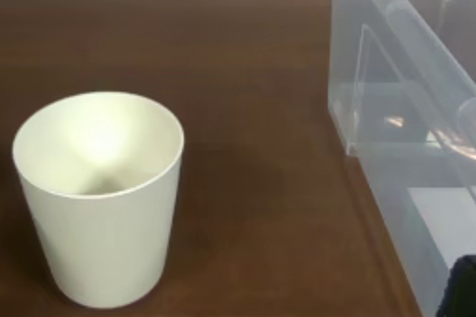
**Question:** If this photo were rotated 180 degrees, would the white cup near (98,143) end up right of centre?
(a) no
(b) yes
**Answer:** b

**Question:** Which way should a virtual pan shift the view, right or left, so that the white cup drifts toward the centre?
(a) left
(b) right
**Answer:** a

